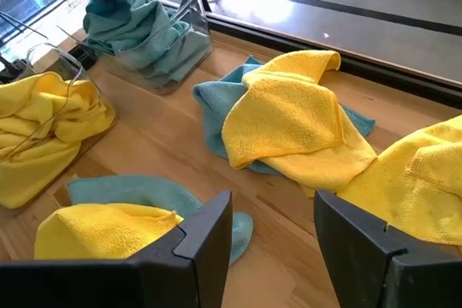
Based on this wrist cam shot, is the big yellow towel seen at (x=451, y=185) left of where the TCP is now? Answer: no
What is the projected distance from the fingertips to the big yellow towel seen at (x=451, y=185) along the approach direction? Answer: 15 cm
